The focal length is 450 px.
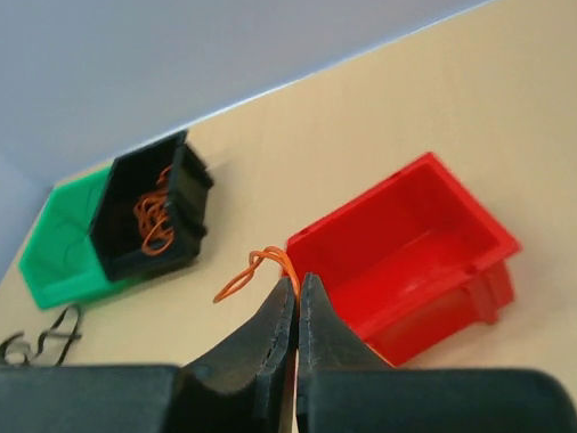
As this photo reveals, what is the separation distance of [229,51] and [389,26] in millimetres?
236

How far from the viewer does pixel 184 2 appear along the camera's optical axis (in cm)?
63.0

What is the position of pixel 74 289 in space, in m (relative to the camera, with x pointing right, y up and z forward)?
(-0.266, -0.092, 0.574)

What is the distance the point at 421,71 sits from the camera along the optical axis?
0.559 m

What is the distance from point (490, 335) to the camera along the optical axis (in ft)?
1.053

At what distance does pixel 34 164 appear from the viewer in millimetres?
899

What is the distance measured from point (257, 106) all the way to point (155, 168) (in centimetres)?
18.6

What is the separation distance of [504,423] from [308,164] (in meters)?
0.532

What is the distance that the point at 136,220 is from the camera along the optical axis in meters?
0.622

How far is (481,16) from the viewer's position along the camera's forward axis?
0.565m

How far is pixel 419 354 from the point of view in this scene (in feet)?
1.112

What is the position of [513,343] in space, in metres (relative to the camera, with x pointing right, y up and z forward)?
(0.161, -0.091, 0.309)

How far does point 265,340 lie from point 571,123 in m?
0.420

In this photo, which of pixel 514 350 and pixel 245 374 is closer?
pixel 245 374

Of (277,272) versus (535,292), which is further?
(277,272)

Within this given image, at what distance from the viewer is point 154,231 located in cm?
57.0

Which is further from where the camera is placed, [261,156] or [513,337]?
[261,156]

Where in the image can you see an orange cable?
[249, 270]
